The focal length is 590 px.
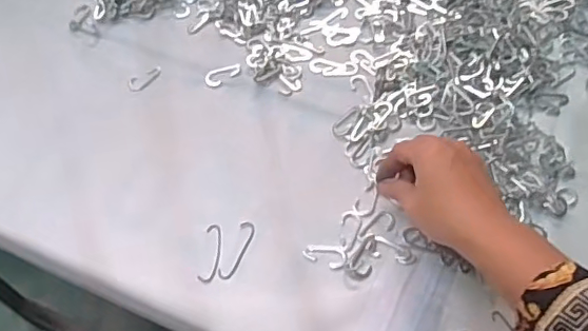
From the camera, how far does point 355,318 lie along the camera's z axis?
0.460m

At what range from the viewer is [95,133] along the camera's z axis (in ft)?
1.872

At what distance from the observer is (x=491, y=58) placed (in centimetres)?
57.6

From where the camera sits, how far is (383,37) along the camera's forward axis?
2.041 ft

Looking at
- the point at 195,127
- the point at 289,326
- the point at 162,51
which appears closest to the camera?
the point at 289,326

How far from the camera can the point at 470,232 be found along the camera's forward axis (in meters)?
0.399

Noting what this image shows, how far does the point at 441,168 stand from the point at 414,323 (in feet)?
0.414

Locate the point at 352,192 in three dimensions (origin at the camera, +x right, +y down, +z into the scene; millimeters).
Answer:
(52, 24, 522)

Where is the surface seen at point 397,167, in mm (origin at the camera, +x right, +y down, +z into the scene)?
(85, 1, 483)

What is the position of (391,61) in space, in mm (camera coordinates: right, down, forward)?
(99, -106, 597)

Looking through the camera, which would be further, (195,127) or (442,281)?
(195,127)

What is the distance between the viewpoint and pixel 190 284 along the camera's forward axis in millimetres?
481

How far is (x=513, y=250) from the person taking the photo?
38.1cm

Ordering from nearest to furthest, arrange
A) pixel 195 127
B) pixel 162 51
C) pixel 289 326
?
pixel 289 326, pixel 195 127, pixel 162 51

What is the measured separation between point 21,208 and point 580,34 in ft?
1.905

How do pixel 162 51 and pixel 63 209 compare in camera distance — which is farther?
pixel 162 51

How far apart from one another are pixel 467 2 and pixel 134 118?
1.216 ft

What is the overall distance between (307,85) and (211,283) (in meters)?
0.222

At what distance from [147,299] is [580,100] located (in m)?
0.443

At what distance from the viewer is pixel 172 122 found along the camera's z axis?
570mm

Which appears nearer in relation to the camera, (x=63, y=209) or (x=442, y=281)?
(x=442, y=281)

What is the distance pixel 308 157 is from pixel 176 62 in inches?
7.22

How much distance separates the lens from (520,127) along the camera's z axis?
0.549 m
